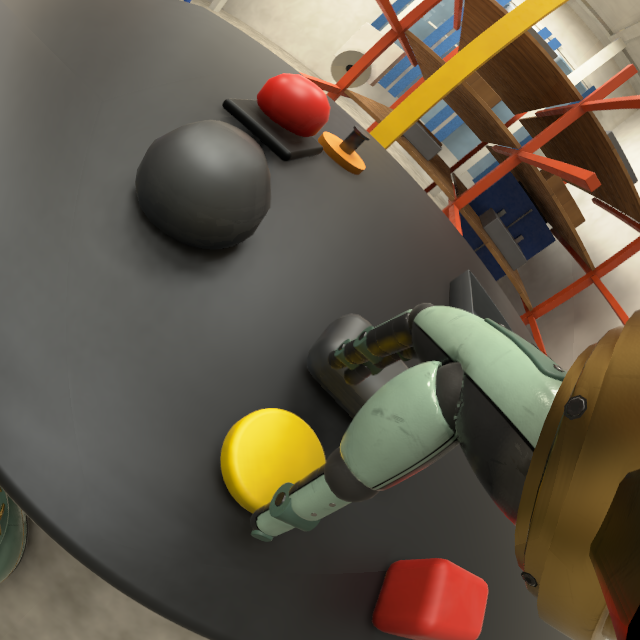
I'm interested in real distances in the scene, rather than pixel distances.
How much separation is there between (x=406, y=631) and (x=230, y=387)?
0.20m

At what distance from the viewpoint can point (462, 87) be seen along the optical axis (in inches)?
77.09

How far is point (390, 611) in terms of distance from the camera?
148mm

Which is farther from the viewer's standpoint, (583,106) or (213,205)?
(583,106)

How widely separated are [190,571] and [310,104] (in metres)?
0.49

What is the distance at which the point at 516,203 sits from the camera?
2.89 meters

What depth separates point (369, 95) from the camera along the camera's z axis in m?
6.24

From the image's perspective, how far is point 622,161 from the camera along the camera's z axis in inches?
68.74

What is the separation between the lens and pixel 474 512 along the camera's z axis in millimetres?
293

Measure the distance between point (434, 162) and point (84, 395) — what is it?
373.5 cm

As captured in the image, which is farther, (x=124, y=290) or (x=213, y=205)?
(x=213, y=205)

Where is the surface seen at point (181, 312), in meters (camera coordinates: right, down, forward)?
(-0.090, -0.005, 0.198)

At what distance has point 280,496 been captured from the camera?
0.328 feet

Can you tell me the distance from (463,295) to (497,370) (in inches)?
19.56

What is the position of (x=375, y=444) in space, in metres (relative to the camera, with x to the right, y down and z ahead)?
(0.014, 0.031, 0.077)

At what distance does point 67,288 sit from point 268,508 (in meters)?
0.16

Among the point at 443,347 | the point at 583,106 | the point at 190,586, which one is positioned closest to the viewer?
the point at 443,347

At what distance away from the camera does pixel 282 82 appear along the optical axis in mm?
358

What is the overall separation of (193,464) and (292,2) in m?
9.50

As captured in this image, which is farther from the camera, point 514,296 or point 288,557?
point 514,296

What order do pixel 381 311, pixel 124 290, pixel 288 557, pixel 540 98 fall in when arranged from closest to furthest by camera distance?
pixel 288 557, pixel 124 290, pixel 381 311, pixel 540 98

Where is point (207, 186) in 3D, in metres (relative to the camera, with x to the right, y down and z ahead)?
(-0.076, -0.091, 0.198)

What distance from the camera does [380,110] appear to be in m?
2.77
